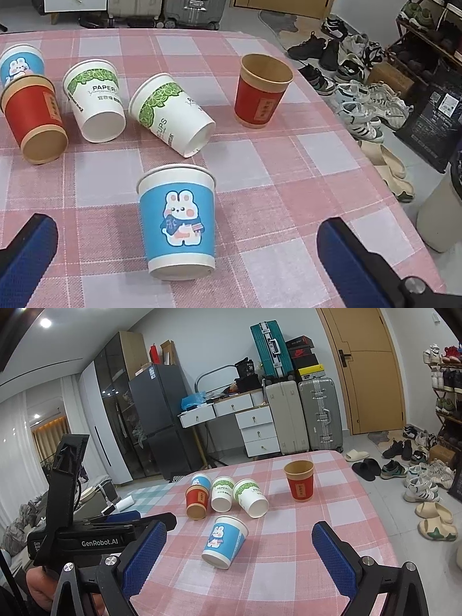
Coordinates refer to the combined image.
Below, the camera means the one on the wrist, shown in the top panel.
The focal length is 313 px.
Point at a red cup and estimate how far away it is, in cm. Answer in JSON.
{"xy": [261, 97], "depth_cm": 39.2}
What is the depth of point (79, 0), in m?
1.53
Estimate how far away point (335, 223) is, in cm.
10.3
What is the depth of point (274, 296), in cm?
25.3
